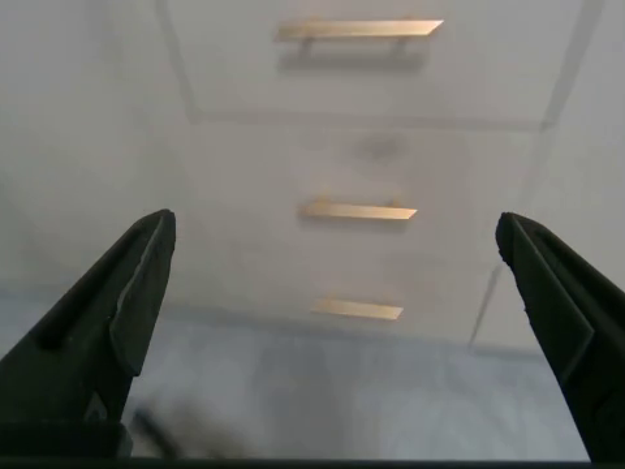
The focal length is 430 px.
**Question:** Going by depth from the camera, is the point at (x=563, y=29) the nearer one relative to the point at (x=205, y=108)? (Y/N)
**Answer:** Y

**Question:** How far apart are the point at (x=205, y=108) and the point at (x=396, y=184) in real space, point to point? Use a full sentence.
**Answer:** As the crow flies, the point at (x=205, y=108) to the point at (x=396, y=184) is 25.6 cm.

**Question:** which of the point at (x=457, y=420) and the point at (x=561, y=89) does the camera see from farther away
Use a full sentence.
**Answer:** Between the point at (x=457, y=420) and the point at (x=561, y=89), the greater distance from the camera belongs to the point at (x=457, y=420).

